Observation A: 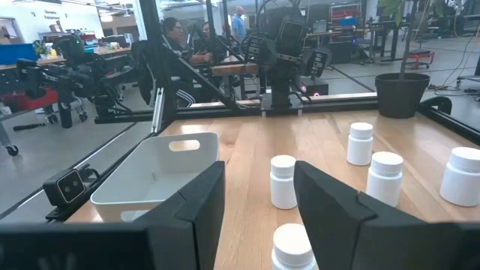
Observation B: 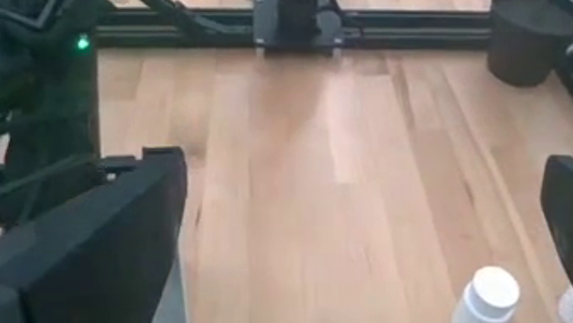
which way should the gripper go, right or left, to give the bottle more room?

left

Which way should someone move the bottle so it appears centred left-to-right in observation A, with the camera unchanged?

left

